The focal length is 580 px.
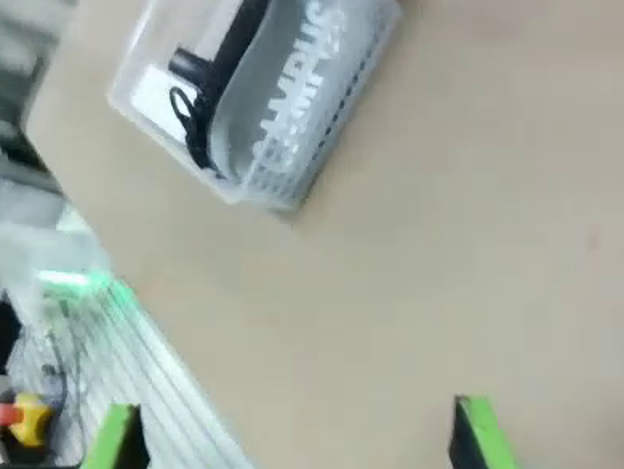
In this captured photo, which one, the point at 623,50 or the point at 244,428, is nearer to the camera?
the point at 623,50

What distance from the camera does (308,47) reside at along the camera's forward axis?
0.467 meters

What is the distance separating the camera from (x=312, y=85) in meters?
0.425

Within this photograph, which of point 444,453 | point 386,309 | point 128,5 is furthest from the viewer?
point 128,5

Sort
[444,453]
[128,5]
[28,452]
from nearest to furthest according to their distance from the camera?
[444,453] < [128,5] < [28,452]

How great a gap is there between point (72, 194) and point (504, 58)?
62.3 cm

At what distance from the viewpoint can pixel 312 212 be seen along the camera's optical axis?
1.558 feet

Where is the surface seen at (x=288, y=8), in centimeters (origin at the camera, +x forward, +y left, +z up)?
(44.6, 1.7, 18.3)

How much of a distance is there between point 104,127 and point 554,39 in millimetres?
600

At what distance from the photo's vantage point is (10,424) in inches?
35.99

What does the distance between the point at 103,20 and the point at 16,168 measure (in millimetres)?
1688

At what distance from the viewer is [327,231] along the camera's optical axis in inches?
18.15

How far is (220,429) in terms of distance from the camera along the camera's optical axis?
682mm

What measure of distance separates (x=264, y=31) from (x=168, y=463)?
577 millimetres

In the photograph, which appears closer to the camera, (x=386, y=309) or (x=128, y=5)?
(x=386, y=309)

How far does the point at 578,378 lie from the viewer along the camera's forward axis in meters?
0.312

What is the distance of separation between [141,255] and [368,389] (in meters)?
0.331

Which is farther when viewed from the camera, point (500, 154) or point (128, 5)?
point (128, 5)

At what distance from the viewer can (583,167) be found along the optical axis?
33.6 cm

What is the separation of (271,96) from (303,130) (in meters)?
0.041

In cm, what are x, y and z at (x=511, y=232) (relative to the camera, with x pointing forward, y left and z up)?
(36.0, -12.9, 0.1)

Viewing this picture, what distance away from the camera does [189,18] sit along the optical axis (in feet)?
2.024

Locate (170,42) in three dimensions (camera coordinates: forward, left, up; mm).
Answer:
(618, 158, 219)
